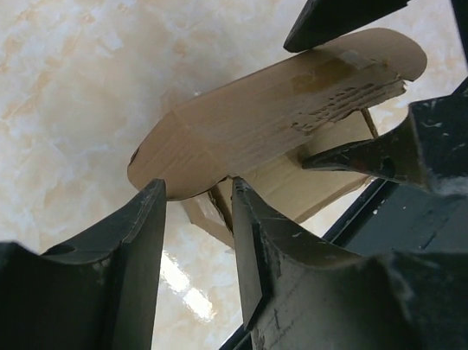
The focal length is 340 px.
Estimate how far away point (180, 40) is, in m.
0.29
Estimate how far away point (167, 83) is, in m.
0.28
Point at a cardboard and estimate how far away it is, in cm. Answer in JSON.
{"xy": [224, 133], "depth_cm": 15.4}
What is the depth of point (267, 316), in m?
0.08
